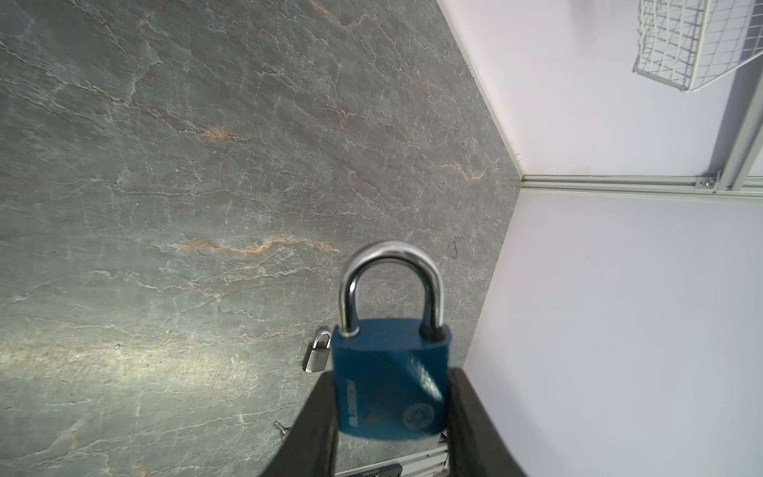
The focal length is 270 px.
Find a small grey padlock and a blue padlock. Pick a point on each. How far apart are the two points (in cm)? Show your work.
Small grey padlock: pixel (316, 358), depth ≈ 36.1 cm
Blue padlock: pixel (390, 358), depth ≈ 7.7 cm
Offset across the image ≈ 15.5 cm
Depth offset = 36.1 − 7.7 = 28.4 cm
Distance = √(offset across the image² + depth offset²) = √(15.5² + 28.4²) = 32.4 cm
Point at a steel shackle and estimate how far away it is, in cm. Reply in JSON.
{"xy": [382, 252], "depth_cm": 7.5}
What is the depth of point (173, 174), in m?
0.237
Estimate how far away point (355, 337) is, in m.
0.081
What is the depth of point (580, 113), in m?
0.558
